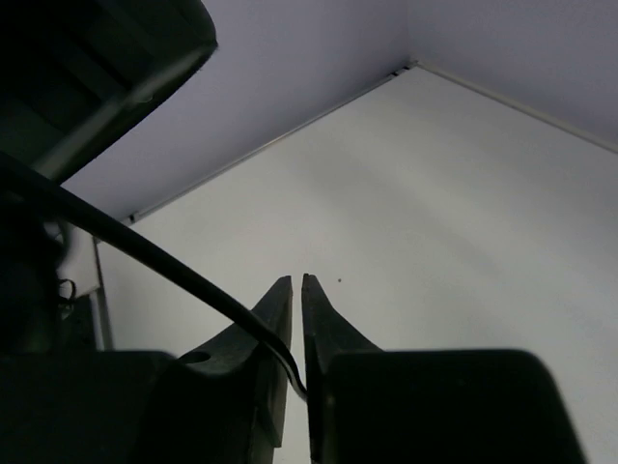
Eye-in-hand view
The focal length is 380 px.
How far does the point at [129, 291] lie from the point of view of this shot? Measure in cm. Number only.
56.2
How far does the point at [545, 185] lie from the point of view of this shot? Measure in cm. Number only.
49.3
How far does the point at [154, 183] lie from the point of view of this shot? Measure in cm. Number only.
71.5
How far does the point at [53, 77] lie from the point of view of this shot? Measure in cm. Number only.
15.6
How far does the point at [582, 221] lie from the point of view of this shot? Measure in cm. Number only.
44.3
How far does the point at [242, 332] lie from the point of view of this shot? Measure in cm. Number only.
9.1
